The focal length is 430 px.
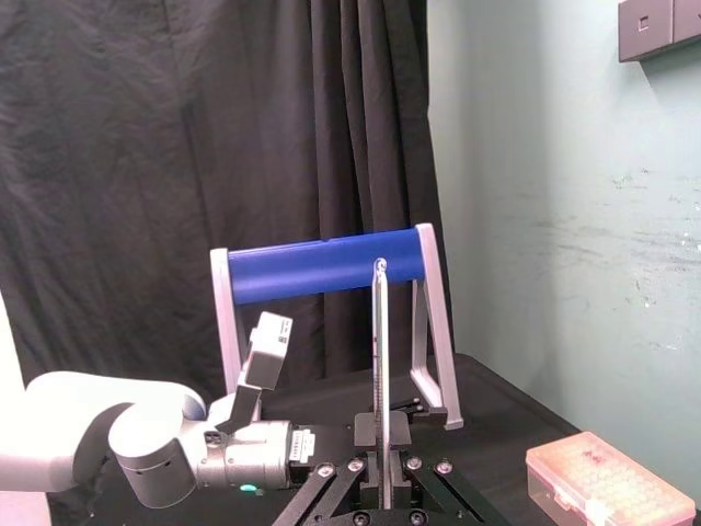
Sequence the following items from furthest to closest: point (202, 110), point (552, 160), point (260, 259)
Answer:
point (202, 110)
point (552, 160)
point (260, 259)

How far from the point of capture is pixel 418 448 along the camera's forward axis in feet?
1.831

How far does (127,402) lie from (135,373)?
1088 millimetres

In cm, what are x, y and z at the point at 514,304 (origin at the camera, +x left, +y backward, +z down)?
(-41.2, -111.3, 8.8)

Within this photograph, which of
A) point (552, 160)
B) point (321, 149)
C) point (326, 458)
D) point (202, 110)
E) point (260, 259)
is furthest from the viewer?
point (202, 110)

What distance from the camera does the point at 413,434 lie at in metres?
0.590

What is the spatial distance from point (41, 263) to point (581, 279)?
4.873 feet

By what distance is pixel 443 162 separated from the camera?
1350 mm

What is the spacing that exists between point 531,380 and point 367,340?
0.432 meters

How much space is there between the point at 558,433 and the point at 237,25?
46.28 inches

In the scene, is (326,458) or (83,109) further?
(83,109)

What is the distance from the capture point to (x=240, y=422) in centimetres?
34.2

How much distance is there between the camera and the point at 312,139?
43.64 inches

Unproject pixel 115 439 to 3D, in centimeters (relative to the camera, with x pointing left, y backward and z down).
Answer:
(19.2, -34.3, 13.6)

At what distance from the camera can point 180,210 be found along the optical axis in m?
1.232

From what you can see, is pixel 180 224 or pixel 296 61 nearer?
pixel 296 61

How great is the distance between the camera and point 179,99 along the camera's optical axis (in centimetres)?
117.1

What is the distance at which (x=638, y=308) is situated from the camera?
757mm

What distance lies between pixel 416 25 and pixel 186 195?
749 mm

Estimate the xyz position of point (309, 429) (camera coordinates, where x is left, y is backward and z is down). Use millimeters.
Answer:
(42, -395, 146)

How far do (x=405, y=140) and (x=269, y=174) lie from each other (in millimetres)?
437

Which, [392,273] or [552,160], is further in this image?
[552,160]

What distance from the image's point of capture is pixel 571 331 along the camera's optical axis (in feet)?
3.046
